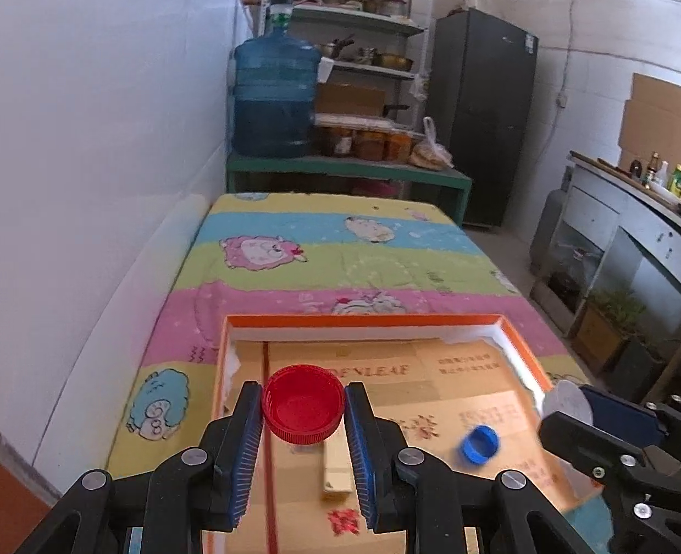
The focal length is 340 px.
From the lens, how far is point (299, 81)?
0.899m

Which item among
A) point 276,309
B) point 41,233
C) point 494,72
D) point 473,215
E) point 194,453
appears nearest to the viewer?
point 194,453

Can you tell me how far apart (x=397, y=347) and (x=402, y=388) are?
0.185 feet

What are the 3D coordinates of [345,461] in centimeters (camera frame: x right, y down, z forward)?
(0.6, 12.1, 20.2)

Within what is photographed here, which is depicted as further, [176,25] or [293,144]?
[293,144]

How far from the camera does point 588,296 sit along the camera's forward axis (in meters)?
1.161

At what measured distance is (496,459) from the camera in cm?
23.0

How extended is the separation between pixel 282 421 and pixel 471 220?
2349 mm

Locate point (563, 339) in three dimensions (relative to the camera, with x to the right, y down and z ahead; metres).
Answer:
(1.012, 0.252, 1.272)

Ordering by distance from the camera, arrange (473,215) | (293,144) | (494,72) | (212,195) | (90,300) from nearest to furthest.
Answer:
(90,300), (212,195), (293,144), (494,72), (473,215)

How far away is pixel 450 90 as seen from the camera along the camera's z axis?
5.905 ft

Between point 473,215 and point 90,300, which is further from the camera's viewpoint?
point 473,215

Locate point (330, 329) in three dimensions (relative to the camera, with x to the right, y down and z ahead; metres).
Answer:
(-0.009, 0.050, 0.322)

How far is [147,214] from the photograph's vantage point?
306 mm

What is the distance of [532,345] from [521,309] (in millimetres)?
79

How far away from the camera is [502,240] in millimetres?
2164

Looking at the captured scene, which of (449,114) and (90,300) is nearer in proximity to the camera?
(90,300)

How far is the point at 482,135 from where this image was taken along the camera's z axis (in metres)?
1.905

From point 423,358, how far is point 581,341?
129.7cm

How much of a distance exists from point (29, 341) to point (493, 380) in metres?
0.374

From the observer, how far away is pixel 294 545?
16.1cm

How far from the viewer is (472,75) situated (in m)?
1.680

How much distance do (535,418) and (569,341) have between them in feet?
4.239
